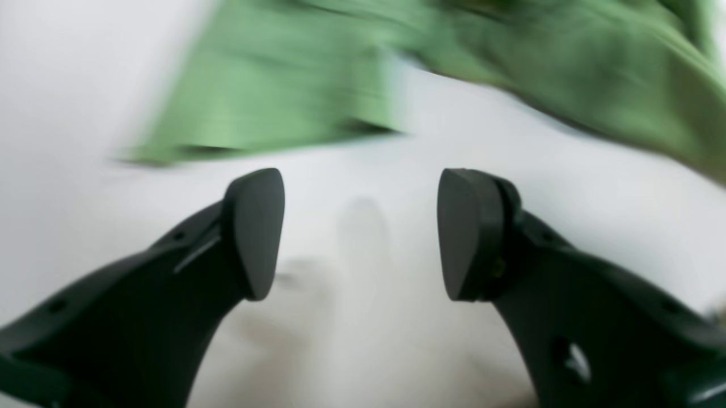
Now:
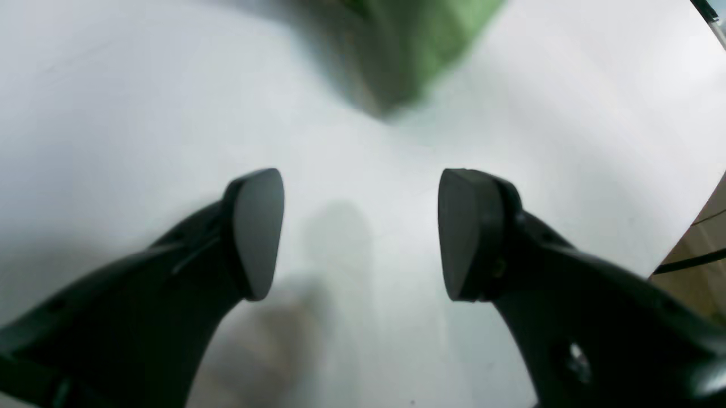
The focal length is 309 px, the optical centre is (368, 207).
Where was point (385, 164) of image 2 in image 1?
[467, 113]
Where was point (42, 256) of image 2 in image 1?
[209, 154]
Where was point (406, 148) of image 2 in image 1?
[489, 101]
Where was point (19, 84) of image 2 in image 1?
[202, 37]
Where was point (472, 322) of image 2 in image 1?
hidden
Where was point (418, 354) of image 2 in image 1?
hidden
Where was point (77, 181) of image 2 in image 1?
[234, 106]
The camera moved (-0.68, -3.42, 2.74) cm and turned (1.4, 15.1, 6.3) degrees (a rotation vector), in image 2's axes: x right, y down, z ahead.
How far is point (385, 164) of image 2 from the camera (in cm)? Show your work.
In image 1: (467, 113)
Lens distortion: small
With the camera's turn undone = (467, 113) rotated by (-1.4, -15.1, -6.3) degrees = (372, 120)
Shift in y = 120 − 164 = -44 px
Pixels from centre = 120 − 207 = -87 px
Depth = (focal length × move down − pixels from centre × move ahead) / shift = (309 × (-3.42) − (-87) × 2.74) / (-44) = (-1056.78 − (-238.38)) / (-44) = -818.4 / (-44) = 18.6 cm
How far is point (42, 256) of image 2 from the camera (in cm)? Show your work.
In image 1: (209, 154)
Lens distortion: too large to triangulate
Depth by eye ≈ 12.4 cm
